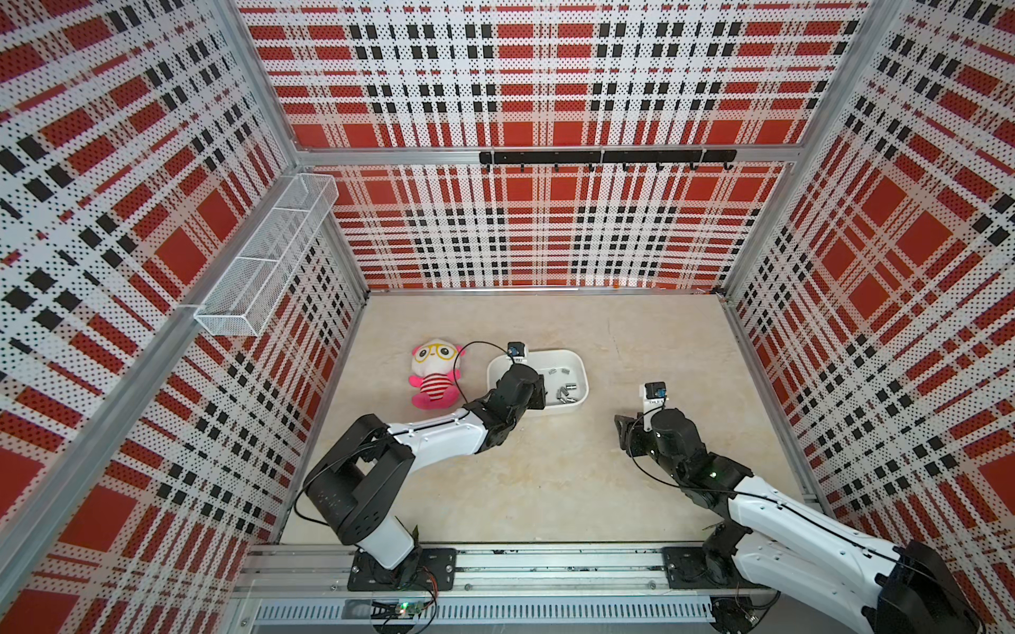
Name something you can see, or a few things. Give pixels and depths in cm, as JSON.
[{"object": "white wire mesh basket", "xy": [242, 303], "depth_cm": 69.4}]
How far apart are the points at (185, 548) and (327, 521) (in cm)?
39.9
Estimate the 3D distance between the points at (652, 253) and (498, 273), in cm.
49.0
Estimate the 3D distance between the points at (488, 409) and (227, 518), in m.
0.528
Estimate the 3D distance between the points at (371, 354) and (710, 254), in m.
1.045
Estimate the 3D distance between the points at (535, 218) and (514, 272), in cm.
22.1
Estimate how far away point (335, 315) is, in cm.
113.3
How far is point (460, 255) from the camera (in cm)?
119.8
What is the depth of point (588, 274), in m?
1.280
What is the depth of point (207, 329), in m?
0.634
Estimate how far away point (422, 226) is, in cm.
110.4
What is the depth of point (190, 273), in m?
0.658
